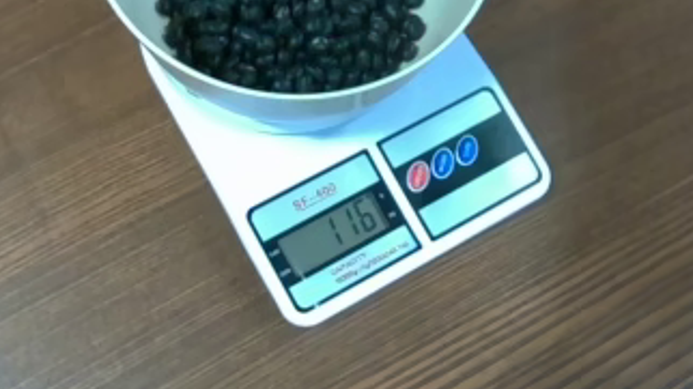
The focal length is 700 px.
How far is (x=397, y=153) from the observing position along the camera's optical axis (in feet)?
1.130

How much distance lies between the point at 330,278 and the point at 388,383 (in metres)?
0.058

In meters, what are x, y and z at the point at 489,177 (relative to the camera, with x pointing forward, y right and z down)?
(0.350, 0.070, -0.008)

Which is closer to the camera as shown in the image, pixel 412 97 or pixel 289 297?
pixel 289 297

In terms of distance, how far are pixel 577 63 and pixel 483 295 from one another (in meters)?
0.144

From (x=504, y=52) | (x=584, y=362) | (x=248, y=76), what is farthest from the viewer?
(x=504, y=52)

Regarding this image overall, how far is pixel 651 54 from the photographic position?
0.401 metres

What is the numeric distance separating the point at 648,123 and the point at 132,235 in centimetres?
27.9

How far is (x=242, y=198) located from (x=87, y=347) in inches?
3.99

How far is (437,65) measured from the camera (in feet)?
1.175

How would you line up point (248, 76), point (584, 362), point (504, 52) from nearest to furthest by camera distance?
point (248, 76), point (584, 362), point (504, 52)

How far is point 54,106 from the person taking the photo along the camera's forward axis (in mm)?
356

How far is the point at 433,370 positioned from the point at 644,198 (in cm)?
14.6

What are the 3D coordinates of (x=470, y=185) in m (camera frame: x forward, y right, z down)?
(0.347, 0.060, -0.004)

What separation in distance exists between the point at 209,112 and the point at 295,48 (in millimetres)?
53

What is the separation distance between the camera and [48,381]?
0.314 m

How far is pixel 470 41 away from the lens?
392 millimetres

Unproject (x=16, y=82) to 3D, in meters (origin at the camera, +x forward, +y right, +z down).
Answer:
(0.358, -0.173, -0.059)

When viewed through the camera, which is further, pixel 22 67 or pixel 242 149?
pixel 22 67

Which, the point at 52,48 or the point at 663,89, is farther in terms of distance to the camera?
the point at 663,89

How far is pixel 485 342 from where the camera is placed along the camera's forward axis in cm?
34.2

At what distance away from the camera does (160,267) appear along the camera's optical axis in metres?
0.336

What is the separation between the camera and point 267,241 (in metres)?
0.326
